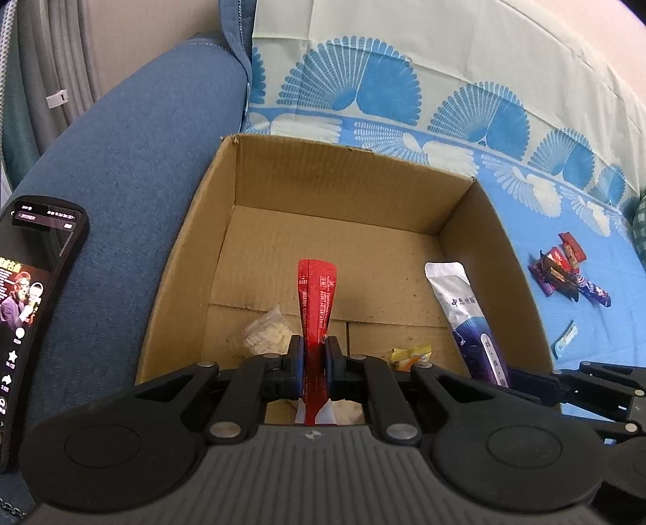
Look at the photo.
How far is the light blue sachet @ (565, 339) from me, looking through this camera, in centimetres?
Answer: 34.4 centimetres
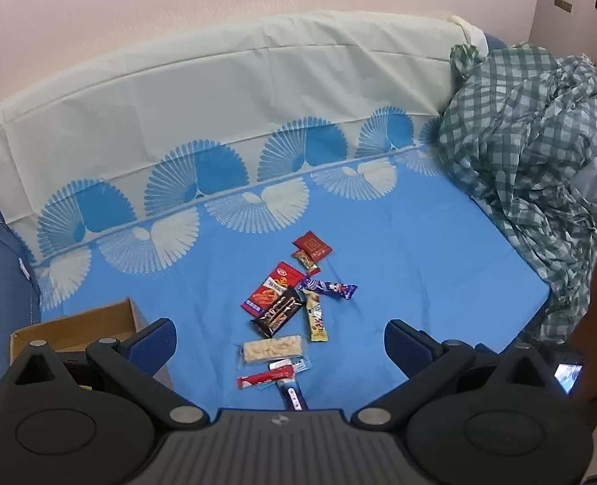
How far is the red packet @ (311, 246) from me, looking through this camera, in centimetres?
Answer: 74.1 centimetres
